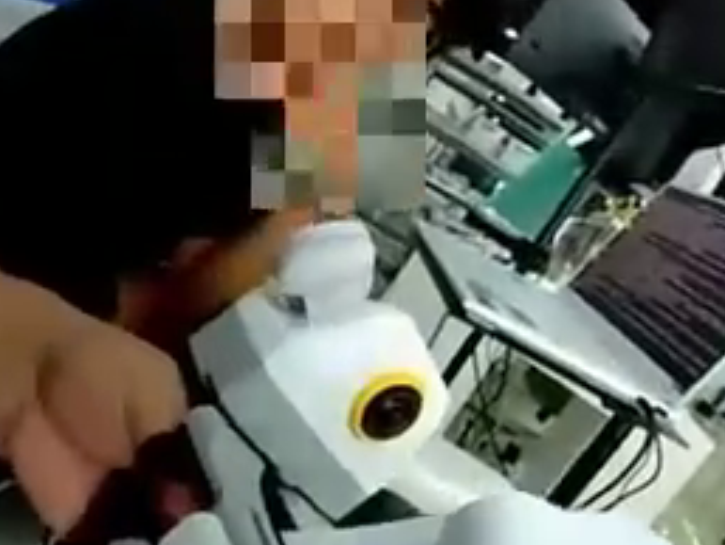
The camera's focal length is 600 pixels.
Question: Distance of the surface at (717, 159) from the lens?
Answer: 295.4 cm

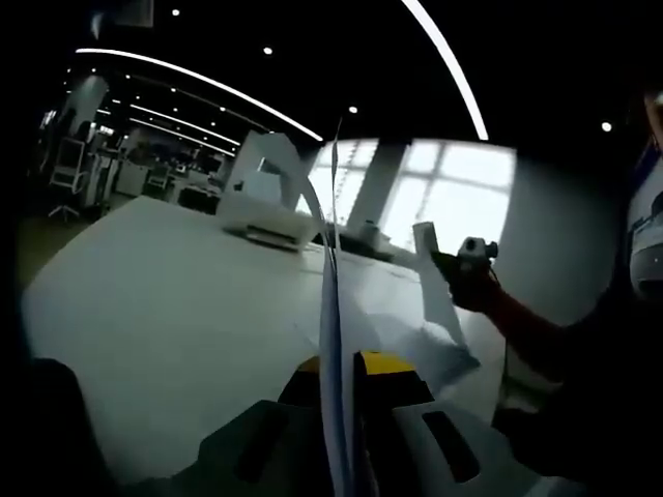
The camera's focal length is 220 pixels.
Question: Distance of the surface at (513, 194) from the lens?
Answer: 204.2 cm

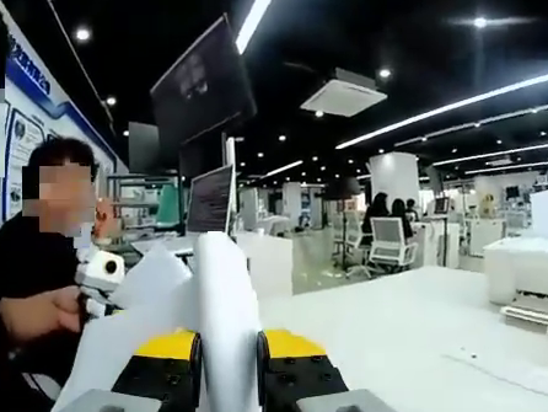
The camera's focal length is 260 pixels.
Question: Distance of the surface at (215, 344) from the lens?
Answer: 10.0 cm

